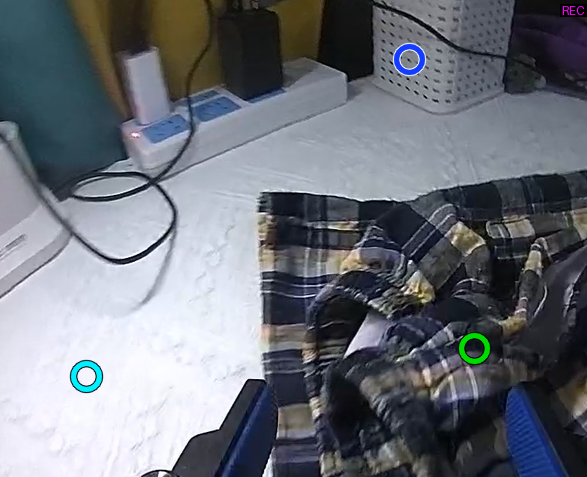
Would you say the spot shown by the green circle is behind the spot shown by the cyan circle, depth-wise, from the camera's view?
No

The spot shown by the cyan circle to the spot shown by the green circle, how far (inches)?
7.4

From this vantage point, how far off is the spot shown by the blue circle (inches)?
14.7

